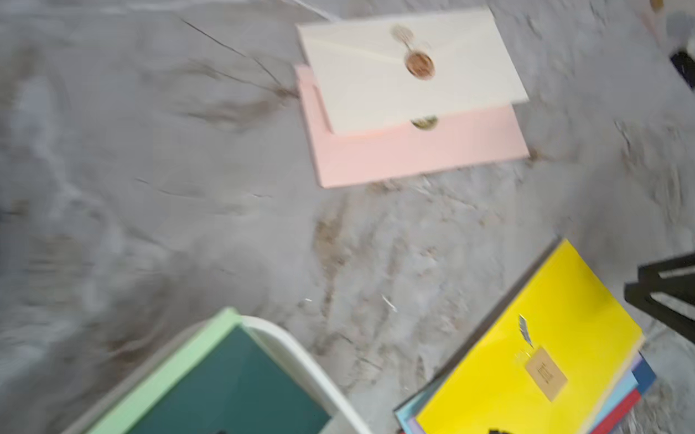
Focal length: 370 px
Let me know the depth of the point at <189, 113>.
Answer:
314 millimetres
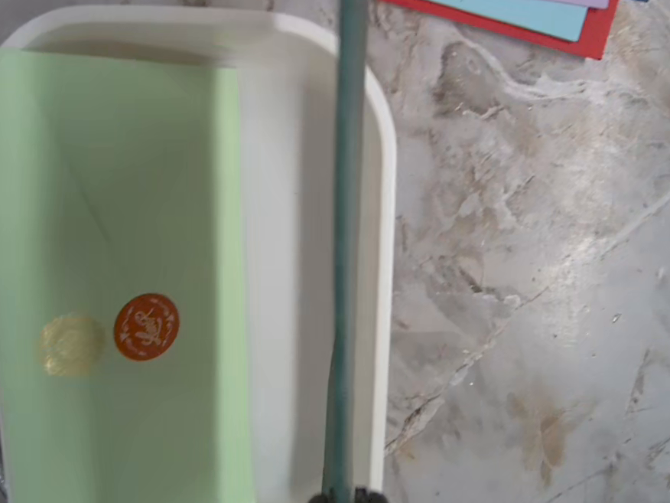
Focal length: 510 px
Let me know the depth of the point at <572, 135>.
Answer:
251 millimetres
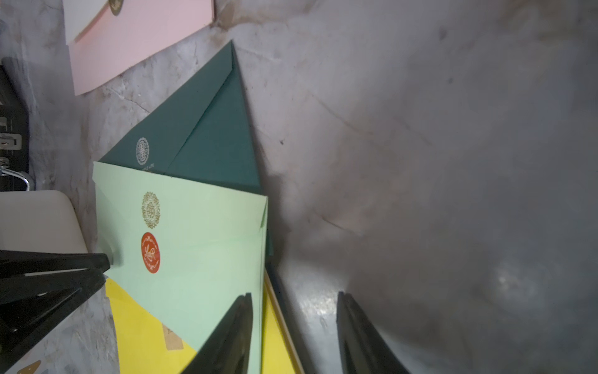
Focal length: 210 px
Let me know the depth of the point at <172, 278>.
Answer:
154 millimetres
